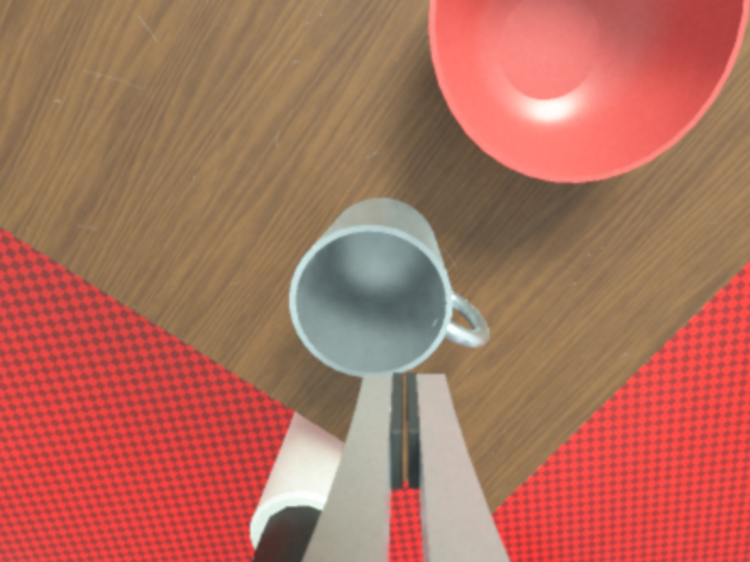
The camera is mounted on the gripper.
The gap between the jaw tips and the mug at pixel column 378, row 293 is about 21.6 centimeters.
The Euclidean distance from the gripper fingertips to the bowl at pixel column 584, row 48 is 26.7 centimeters.
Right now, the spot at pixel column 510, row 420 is 28.2 centimeters from the gripper tips.
